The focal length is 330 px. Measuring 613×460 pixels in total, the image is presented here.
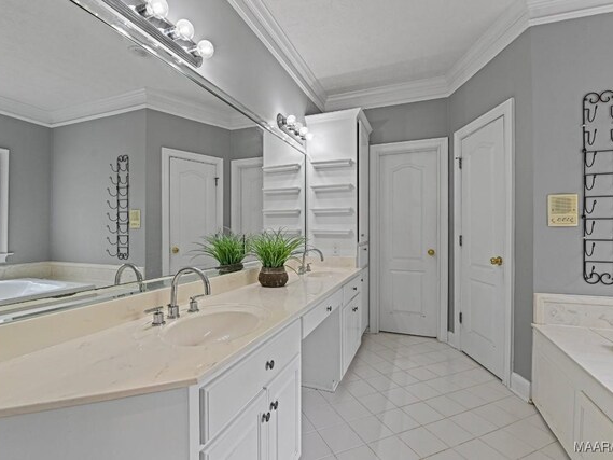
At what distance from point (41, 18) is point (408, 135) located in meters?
3.15

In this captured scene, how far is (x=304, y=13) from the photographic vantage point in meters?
2.29

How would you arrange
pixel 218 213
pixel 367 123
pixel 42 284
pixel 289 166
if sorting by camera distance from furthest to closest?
pixel 367 123, pixel 289 166, pixel 218 213, pixel 42 284

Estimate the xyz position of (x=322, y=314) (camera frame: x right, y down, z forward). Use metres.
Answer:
(0.09, 0.48, 1.90)

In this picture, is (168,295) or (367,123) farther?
(367,123)

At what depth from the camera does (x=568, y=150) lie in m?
2.12

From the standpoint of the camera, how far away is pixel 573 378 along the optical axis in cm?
167

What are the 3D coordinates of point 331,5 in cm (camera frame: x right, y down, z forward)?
(16, -151, 223)

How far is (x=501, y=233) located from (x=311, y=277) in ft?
4.82

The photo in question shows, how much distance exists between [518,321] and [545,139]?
4.05ft

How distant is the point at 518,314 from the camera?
7.71 ft

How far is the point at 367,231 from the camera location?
11.7ft

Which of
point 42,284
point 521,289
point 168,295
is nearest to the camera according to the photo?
point 42,284

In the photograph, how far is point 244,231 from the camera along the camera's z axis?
7.09ft

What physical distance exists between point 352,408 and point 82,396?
5.87 ft

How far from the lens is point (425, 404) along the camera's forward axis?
7.18 ft

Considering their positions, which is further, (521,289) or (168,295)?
(521,289)

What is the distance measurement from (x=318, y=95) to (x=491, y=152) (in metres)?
1.79

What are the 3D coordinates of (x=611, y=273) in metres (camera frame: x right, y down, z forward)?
(1.85, 0.26, 2.07)

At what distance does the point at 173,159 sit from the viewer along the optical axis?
1.57 metres

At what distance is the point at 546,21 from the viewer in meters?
2.17

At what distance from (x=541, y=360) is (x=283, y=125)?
239 cm

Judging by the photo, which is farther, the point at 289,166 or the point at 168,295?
the point at 289,166
